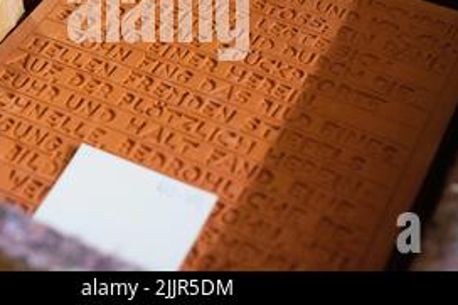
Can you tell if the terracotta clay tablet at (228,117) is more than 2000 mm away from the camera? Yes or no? No
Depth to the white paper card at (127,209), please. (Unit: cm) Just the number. 73.2
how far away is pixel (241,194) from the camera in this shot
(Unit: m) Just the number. 0.735
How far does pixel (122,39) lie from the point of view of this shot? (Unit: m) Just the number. 0.807
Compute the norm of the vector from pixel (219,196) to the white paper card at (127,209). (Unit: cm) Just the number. 4.5
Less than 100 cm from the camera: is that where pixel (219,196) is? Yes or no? Yes
